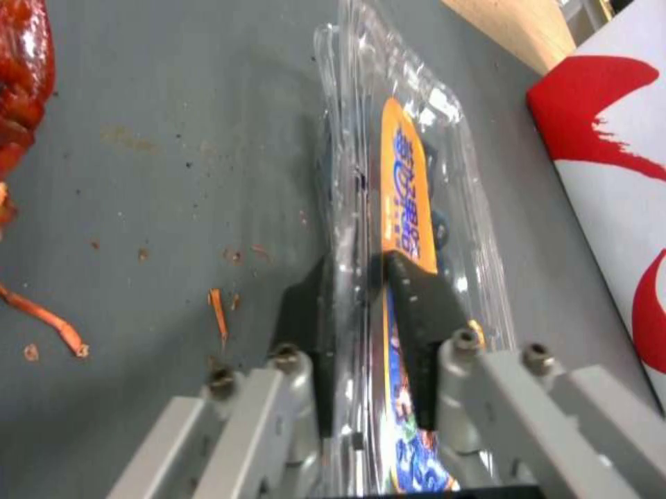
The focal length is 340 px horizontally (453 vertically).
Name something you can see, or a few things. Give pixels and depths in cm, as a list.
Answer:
- lid (409, 194): 15.8 cm

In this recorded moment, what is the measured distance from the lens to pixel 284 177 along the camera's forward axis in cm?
16.1

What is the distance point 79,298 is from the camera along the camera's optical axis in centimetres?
10.3

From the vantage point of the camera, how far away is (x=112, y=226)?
0.375ft

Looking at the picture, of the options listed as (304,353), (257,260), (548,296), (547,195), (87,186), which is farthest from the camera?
(547,195)

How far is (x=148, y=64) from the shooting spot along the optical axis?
13.9 centimetres

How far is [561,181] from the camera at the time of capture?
363mm

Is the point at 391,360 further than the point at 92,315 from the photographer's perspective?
Yes

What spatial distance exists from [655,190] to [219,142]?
0.369 metres

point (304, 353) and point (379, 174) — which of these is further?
point (379, 174)

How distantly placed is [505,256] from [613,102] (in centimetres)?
18.8

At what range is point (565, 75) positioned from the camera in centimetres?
35.7

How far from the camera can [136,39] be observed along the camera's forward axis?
0.139 metres

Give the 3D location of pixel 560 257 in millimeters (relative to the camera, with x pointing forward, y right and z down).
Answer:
(306, 209, 2)

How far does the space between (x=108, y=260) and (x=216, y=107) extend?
68mm

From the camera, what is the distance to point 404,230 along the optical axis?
0.490ft

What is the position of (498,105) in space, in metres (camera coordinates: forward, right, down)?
(0.331, 0.165, -0.111)
